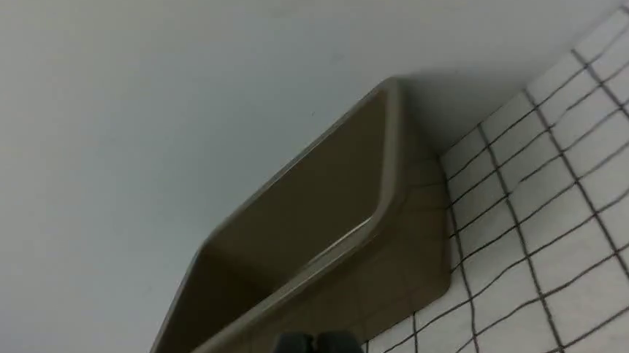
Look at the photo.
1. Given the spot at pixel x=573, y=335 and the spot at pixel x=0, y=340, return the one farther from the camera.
The spot at pixel x=0, y=340.
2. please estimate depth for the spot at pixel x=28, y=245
74.7 cm.
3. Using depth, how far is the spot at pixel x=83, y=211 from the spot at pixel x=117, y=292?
11.6 cm.
